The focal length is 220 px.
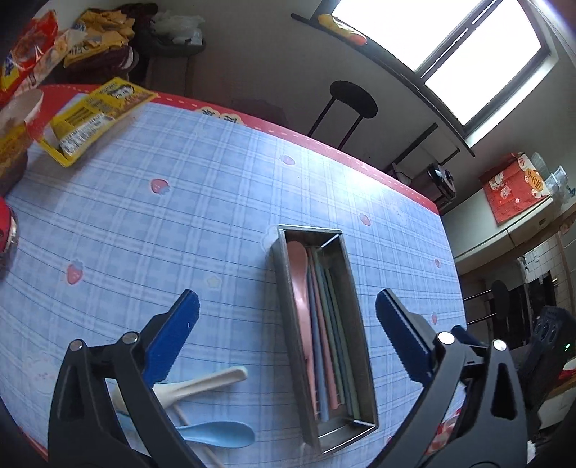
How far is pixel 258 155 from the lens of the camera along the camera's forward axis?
1.192ft

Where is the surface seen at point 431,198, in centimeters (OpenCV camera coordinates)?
(88.5, -20.4, 115.1)

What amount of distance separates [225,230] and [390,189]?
0.436 metres

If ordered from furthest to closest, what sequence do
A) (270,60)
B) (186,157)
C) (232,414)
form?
(270,60), (186,157), (232,414)

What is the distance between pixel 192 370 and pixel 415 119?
150.1cm

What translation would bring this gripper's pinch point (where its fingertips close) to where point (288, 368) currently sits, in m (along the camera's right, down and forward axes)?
(0.001, 0.127, 0.094)

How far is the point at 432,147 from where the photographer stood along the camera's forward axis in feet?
4.020

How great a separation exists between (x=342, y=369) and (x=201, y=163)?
351 millimetres

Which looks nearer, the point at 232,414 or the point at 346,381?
the point at 232,414

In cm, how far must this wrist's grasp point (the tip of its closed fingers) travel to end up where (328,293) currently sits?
17.8

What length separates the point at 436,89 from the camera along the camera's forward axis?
992 mm

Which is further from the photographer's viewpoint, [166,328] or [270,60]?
[270,60]

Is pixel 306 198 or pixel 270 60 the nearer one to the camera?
pixel 306 198

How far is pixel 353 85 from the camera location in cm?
80.3

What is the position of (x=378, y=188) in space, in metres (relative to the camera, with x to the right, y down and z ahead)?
(0.215, -0.102, 0.490)

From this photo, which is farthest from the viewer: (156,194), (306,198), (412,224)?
(412,224)

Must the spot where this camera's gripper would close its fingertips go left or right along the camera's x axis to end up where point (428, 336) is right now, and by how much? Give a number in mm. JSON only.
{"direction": "right", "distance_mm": 54}

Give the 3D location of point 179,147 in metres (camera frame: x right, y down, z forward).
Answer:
(-0.168, -0.131, 0.299)

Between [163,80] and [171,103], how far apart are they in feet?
2.632

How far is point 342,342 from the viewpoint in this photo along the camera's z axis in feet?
0.857

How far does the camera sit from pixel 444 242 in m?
0.552

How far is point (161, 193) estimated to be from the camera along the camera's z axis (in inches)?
10.01

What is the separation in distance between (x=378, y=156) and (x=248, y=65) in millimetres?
1006

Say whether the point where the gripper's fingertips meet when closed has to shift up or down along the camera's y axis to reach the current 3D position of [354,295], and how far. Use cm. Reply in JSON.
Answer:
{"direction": "down", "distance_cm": 4.6}

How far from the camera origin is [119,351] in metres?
0.052

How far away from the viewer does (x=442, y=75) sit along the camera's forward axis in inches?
34.73

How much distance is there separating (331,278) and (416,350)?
242 millimetres
